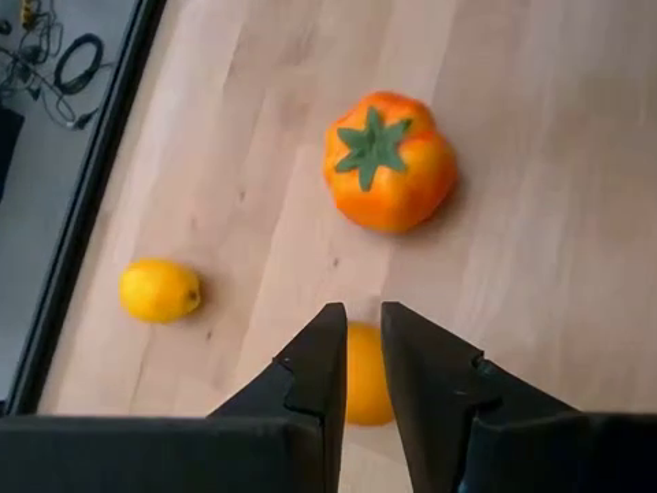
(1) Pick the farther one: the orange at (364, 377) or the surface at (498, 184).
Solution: The surface at (498, 184).
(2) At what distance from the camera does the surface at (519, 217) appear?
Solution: 263 mm.
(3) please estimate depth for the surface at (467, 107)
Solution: 290 mm.
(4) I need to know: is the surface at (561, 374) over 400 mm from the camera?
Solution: No.
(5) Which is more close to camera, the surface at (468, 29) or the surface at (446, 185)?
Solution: The surface at (446, 185).
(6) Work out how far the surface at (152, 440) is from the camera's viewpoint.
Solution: 35 mm.
